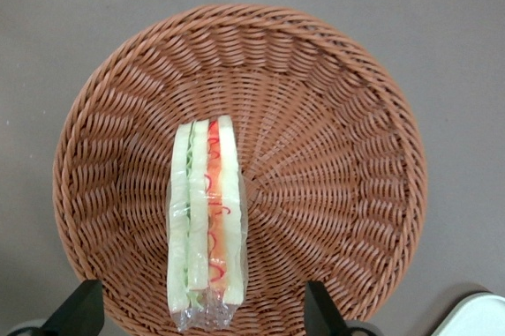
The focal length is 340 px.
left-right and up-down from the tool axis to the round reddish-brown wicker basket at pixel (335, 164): Right 10.5 cm, then up 3.9 cm.
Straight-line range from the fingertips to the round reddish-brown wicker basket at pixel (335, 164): 18.6 cm.
